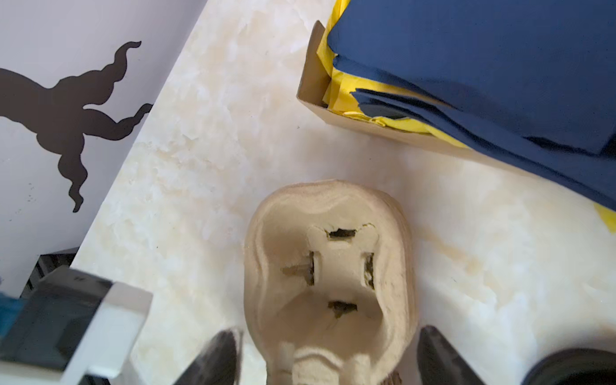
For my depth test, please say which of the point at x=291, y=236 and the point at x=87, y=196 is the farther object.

point at x=87, y=196

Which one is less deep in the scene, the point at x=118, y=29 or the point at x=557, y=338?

point at x=557, y=338

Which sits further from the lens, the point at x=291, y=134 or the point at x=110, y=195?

point at x=110, y=195

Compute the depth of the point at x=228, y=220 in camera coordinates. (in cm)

31.4

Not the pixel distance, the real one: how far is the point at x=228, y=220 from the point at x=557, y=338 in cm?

27.6

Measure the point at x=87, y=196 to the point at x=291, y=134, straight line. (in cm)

36.9

